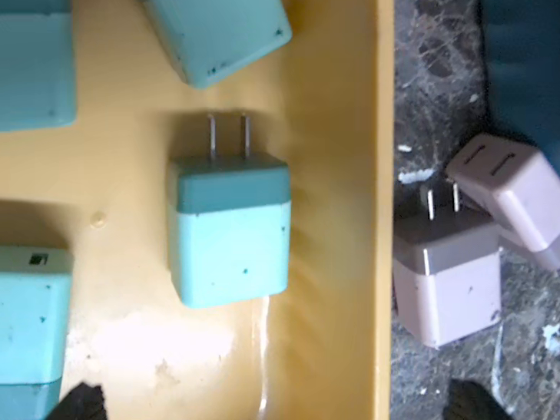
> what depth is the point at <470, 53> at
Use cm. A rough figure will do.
23cm
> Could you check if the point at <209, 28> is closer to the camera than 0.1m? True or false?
false
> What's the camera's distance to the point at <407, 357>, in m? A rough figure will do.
0.25m
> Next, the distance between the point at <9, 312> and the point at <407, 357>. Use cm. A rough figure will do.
17cm
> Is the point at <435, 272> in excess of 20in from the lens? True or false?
false
